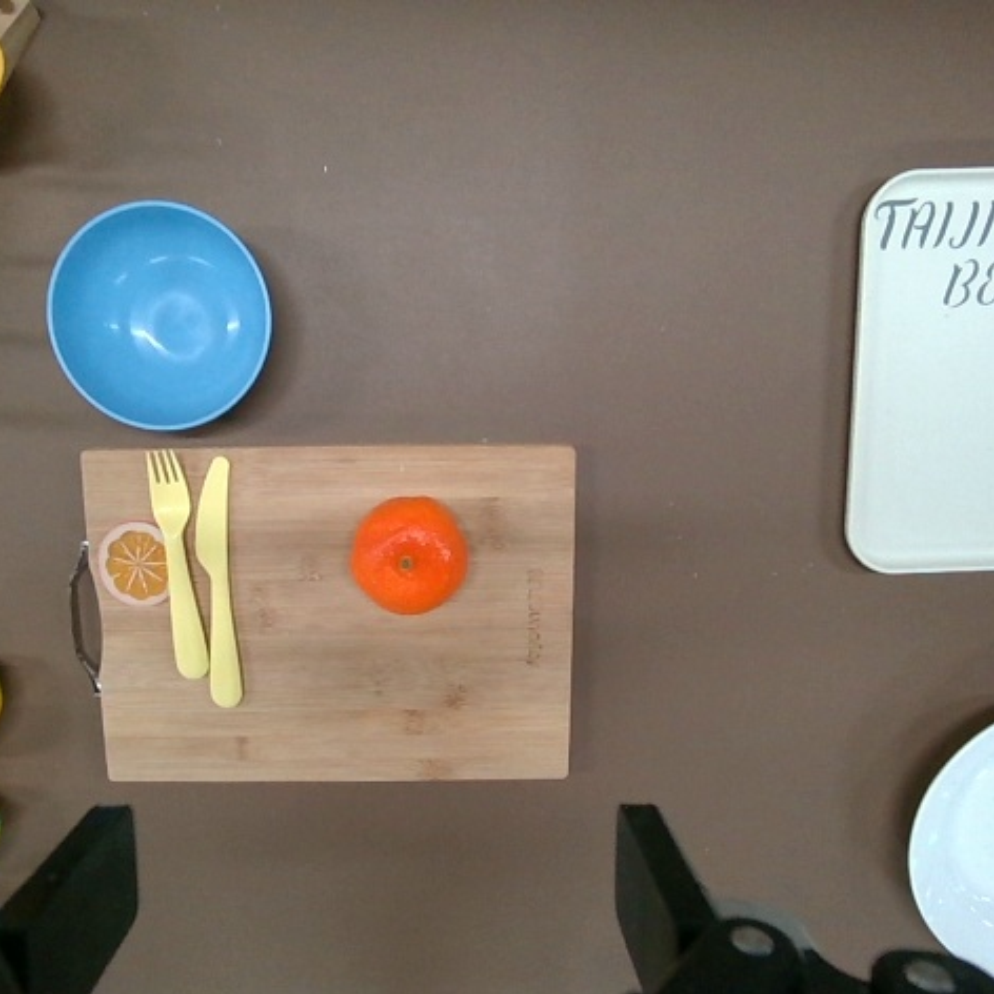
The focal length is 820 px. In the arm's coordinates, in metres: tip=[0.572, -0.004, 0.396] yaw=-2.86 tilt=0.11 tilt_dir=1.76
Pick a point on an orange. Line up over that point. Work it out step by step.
Orange: pixel (411, 552)
Going straight down, the gripper lands at: (418, 502)
Gap right in the picture ≈ -0.004 m
Gap up in the picture ≈ -0.026 m
Picture right, in the arm's axes = (cos(yaw), sin(yaw)) = (cos(-2.86), sin(-2.86)) = (-0.961, -0.278)
Picture up, in the arm's axes = (-sin(yaw), cos(yaw)) = (0.278, -0.961)
Move = gap right × picture right + gap up × picture up = -0.004 × (-0.961, -0.278) + (-0.026) × (0.278, -0.961) = (-0.003, 0.026) m
Goal = tip + move = (0.572, -0.004) + (-0.003, 0.026) = (0.569, 0.022) m
Length of the move = √((-0.003)² + 0.026²) = 0.026 m
Lined up before the move (within 0.02 m)? 0.026 ≥ 0.02, so no
